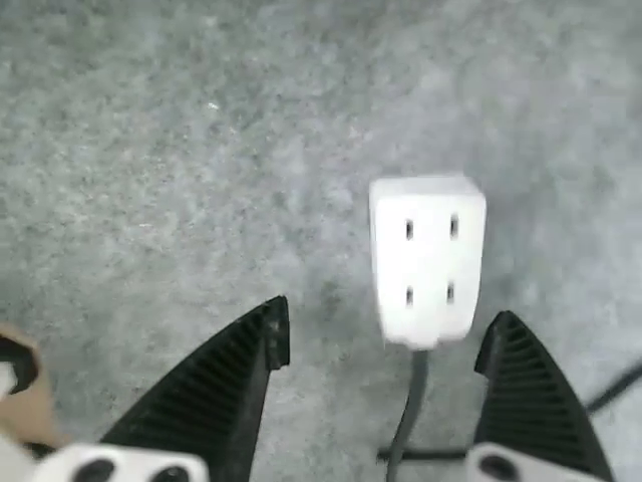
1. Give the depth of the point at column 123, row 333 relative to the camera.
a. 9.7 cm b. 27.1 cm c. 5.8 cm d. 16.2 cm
d. 16.2 cm
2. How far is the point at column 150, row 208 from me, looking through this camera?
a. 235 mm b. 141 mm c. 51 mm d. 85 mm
b. 141 mm
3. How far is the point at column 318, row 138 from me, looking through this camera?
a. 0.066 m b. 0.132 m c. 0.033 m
b. 0.132 m
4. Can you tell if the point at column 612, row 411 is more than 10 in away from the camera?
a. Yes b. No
b. No
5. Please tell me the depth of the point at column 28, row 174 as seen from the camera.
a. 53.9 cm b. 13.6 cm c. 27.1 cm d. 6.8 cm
b. 13.6 cm
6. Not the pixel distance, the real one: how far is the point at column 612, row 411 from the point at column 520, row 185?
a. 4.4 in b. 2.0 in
a. 4.4 in
